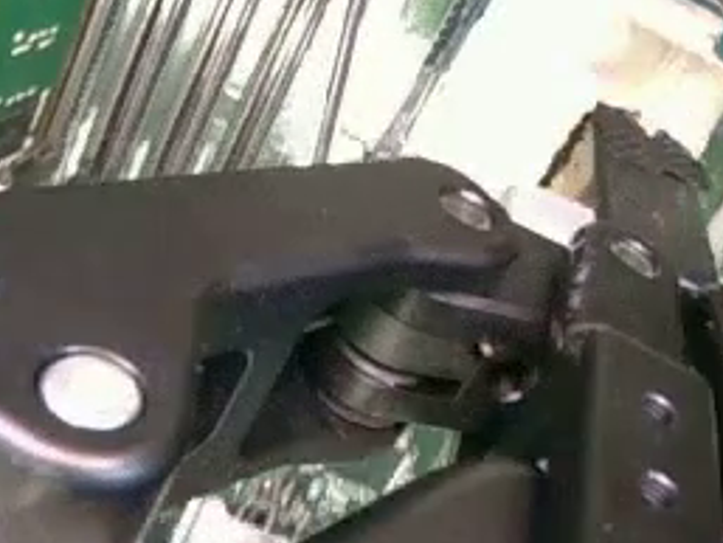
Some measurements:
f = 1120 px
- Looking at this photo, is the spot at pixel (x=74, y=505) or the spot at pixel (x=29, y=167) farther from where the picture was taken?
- the spot at pixel (x=29, y=167)
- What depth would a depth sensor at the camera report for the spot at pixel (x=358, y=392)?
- 0.109 m
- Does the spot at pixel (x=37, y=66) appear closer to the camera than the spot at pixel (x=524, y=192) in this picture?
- no
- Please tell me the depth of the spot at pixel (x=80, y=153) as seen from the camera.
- 0.203 m
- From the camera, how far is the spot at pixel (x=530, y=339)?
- 0.110 m
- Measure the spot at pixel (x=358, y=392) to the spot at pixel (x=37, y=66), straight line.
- 0.099 m
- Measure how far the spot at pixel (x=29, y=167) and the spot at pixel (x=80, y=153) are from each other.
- 0.008 m
